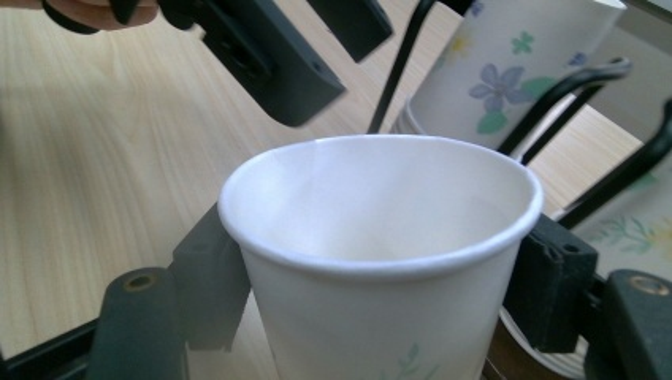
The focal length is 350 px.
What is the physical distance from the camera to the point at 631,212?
0.132 meters

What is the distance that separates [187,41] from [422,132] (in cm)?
23.8

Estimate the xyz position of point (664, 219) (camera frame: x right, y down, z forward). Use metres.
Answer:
(0.118, 0.011, 0.122)

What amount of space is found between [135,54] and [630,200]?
1.077 ft

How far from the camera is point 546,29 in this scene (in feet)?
0.437

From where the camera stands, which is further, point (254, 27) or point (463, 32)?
point (463, 32)

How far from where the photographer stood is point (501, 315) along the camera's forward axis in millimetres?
180

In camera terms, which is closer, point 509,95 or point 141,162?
point 509,95

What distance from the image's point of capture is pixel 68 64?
0.811 ft

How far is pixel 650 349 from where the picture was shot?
0.050m

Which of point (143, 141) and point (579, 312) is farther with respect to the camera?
point (143, 141)

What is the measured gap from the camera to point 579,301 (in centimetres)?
7.0

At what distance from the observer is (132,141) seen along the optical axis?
8.43 inches

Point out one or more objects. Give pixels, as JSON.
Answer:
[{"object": "single paper cup", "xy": [373, 262]}]

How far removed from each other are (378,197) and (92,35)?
0.298 m

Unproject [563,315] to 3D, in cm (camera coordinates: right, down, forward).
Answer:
(4.7, 2.6, 7.1)

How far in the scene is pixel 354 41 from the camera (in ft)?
0.515

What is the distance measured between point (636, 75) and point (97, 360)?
1.634 m
